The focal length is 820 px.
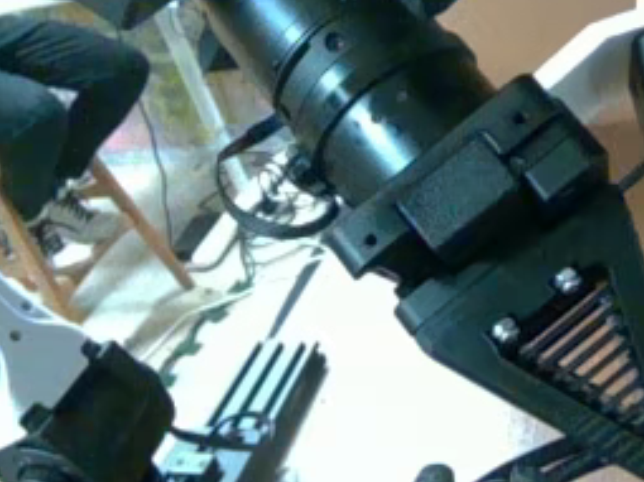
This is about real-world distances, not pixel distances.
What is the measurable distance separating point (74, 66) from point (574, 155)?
1870mm

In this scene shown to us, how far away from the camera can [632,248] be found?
201 mm

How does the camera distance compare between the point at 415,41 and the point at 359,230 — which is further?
the point at 415,41

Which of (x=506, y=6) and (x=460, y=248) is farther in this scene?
(x=506, y=6)

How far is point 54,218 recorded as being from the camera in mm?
2165

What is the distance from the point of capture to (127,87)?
2.022 m

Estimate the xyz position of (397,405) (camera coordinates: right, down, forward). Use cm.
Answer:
(5.8, 12.0, 60.6)

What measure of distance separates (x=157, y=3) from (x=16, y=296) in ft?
0.785

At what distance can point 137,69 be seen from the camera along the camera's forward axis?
2.021m

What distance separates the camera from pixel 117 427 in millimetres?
459

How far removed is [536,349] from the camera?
21.0 cm

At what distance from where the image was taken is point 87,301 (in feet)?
8.342

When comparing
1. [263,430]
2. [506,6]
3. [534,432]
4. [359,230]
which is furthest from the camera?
[506,6]

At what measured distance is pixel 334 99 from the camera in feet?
0.739

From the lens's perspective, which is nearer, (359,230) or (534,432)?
(359,230)

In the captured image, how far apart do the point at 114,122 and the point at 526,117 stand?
1.946m

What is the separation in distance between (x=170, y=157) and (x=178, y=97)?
232 millimetres

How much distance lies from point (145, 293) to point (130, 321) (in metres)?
0.122

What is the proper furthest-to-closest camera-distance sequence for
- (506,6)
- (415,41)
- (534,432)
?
1. (506,6)
2. (534,432)
3. (415,41)

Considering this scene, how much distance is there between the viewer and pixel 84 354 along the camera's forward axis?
18.20 inches

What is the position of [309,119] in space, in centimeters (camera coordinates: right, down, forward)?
(-0.2, -3.4, 23.3)

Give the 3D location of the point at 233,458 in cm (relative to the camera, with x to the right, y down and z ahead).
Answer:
(-5.6, 14.7, 58.5)

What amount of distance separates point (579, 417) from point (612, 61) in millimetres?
103
